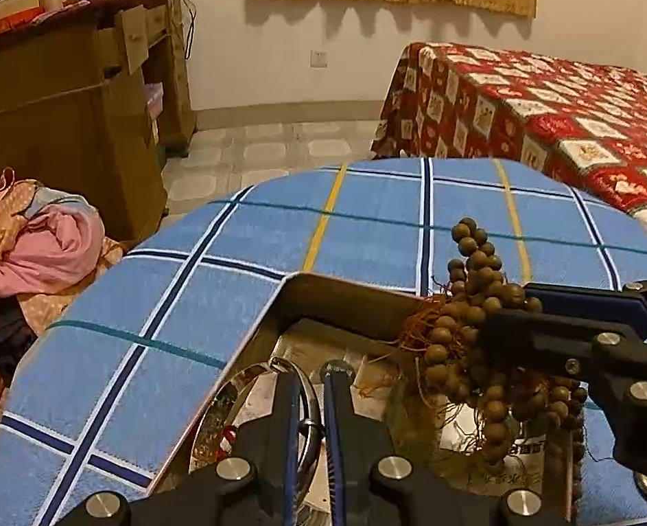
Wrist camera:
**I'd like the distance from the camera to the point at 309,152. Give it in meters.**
1.889 m

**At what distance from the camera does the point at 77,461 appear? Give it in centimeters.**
16.4 cm

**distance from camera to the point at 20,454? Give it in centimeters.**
16.1 cm

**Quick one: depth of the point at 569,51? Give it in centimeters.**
197.6 cm

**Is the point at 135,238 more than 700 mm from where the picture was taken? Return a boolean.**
True

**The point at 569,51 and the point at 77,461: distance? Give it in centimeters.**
277.5 cm

